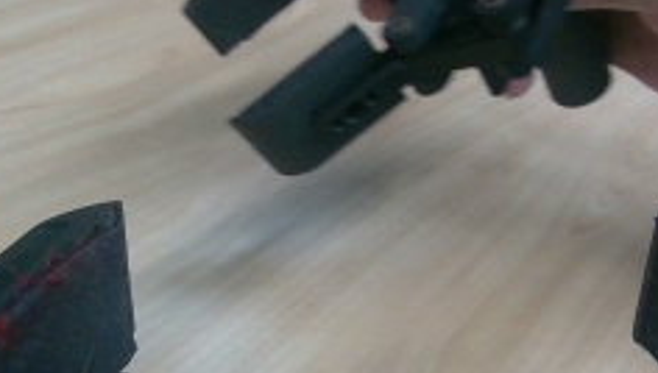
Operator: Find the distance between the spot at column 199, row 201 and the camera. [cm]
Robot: 26.8
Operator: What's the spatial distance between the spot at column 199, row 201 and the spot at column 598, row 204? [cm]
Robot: 20.7
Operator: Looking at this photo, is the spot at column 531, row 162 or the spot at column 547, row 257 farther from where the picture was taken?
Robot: spot at column 531, row 162
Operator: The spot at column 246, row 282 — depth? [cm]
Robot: 24.4
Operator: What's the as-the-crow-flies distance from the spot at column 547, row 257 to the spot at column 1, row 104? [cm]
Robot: 26.8
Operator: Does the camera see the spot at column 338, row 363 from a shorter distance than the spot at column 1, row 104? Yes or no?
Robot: yes
